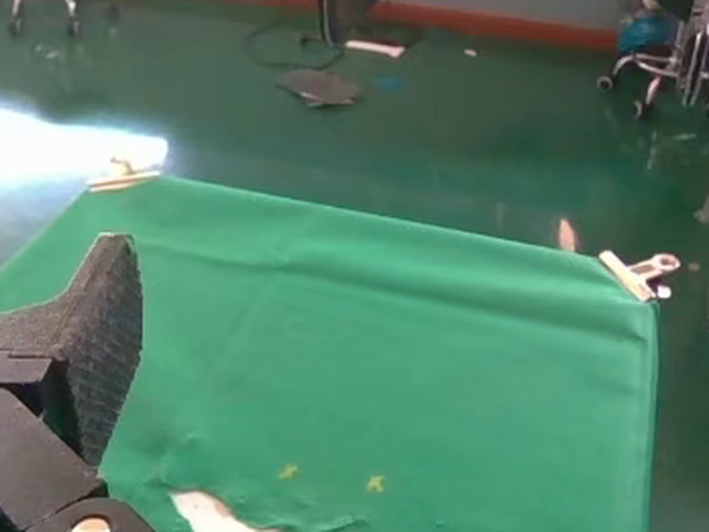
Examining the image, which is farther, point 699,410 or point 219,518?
point 699,410

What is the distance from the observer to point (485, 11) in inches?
131.11

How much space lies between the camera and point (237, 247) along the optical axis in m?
0.871

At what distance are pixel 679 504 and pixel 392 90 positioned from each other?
5.737 feet

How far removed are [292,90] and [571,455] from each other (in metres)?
2.403

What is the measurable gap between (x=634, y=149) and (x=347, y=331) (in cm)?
211.6

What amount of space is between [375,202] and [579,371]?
5.469 feet

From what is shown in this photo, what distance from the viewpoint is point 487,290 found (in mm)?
830

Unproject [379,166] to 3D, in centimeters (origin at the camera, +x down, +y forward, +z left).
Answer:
(-28.8, 253.2, -7.4)

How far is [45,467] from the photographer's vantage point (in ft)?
0.317

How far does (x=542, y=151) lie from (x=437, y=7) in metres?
1.033

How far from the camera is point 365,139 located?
266.4 centimetres

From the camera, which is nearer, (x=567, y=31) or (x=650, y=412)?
(x=650, y=412)

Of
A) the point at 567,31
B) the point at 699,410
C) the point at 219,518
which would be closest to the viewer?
the point at 219,518

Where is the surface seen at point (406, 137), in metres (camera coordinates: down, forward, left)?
(-0.394, 2.689, -0.159)

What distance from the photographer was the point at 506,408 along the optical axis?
0.709 metres

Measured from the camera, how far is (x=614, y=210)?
237.9 cm

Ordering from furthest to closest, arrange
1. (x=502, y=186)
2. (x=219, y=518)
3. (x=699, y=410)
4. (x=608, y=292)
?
(x=502, y=186) > (x=699, y=410) > (x=608, y=292) > (x=219, y=518)

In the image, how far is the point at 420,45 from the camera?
326.3 cm

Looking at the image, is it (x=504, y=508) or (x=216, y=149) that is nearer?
(x=504, y=508)

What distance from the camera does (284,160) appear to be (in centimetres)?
254.6

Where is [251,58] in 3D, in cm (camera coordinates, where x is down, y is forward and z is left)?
(-74.1, 312.6, 36.5)

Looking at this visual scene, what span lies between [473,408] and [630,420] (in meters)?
0.124
